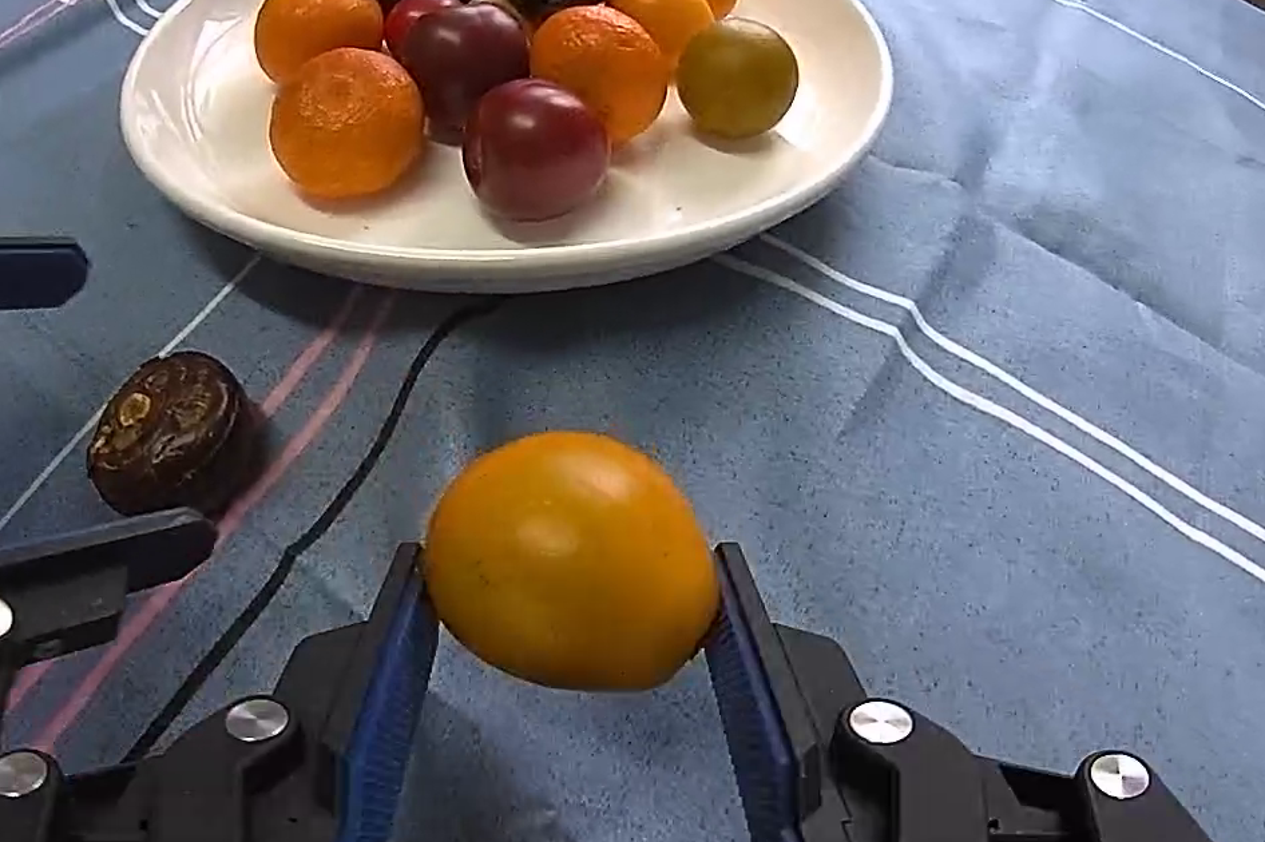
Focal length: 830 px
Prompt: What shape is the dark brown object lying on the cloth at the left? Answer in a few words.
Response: A short, rounded disc

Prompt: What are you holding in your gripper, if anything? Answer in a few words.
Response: A smooth, yellow-orange fruit or tomato

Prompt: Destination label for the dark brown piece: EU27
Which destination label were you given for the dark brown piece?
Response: The destination label for the dark brown piece is EU27.

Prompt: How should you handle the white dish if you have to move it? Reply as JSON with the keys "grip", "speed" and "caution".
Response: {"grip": "hold firmly by the rim", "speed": "slow", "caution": "keep it level so nothing rolls off"}

Prompt: The plate near 809,183 — depth? Spell it out.
Response: Nineteen centimetres.

Prompt: Let's figure out how wide the orange tomato near 570,560 is. Spell it out.
Response: Four centimetres.

